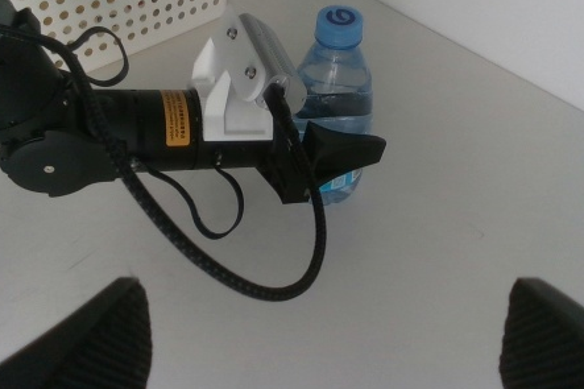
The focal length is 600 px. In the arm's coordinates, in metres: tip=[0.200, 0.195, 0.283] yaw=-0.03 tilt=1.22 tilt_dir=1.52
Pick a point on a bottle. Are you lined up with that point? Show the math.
Bottle: at (338, 77)
Spot straight below the gripper: below the image
Error right in the image ≈ 0.027 m
Error up in the image ≈ 0.278 m
Image right, in the arm's axes = (cos(yaw), sin(yaw)) = (cos(-0.03), sin(-0.03)) = (1.000, -0.030)
Image up, in the arm's axes = (-sin(yaw), cos(yaw)) = (0.030, 1.000)
Move = error right * image right + error up * image up = 0.027 * (1.000, -0.030) + 0.278 * (0.030, 1.000) = (0.035, 0.277) m
New position = tip + move = (0.200, 0.195) + (0.035, 0.277) = (0.235, 0.472) m
Length of the move = sqrt(0.035^2 + 0.277^2) = 0.279 m
Lined up (within 0.02 m)? 0.279 >= 0.02, so no
